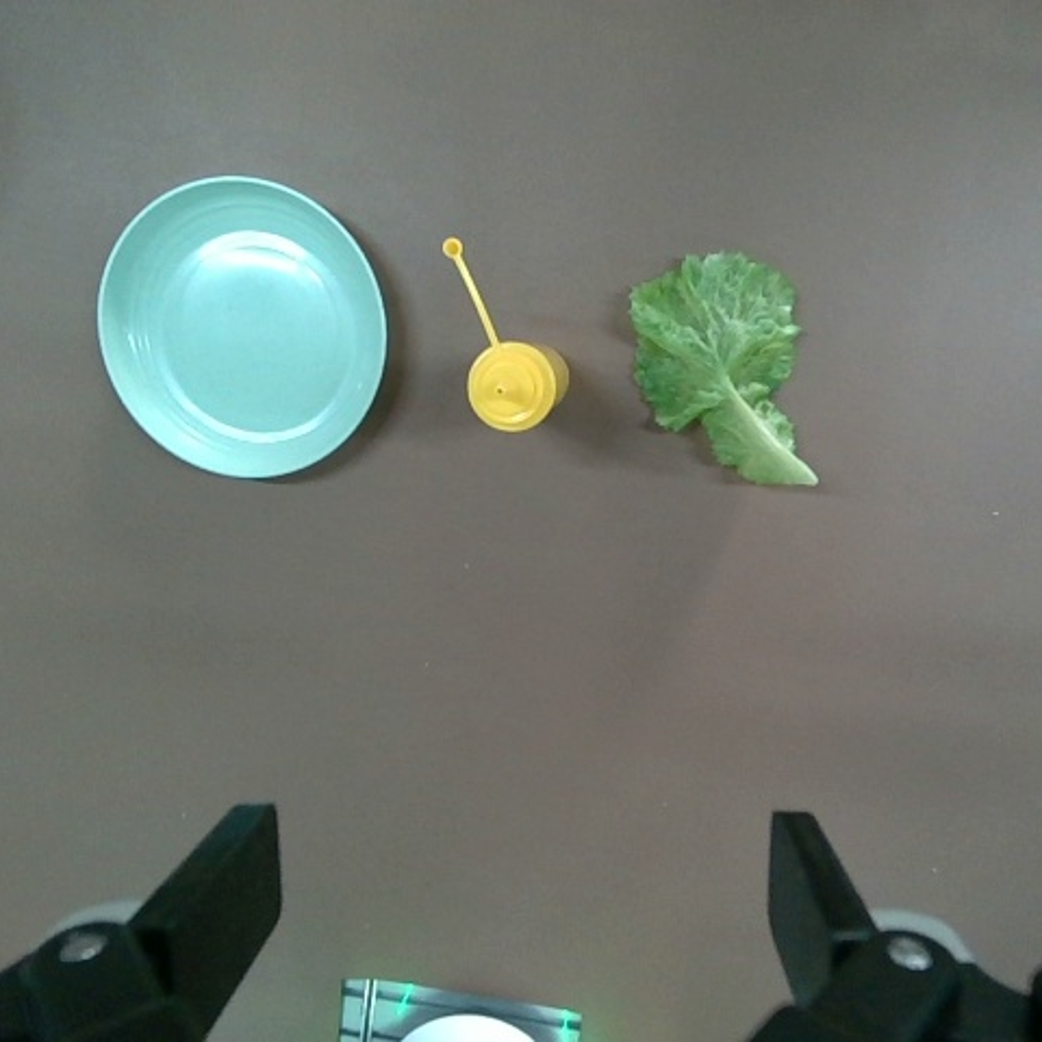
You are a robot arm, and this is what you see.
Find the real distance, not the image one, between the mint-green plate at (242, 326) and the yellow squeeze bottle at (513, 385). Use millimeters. roughly 255 millimeters
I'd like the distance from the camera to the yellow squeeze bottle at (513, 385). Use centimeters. 43.8 centimeters.
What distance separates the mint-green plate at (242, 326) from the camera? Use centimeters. It's about 58.0 centimeters away.
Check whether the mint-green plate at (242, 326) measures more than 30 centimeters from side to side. no
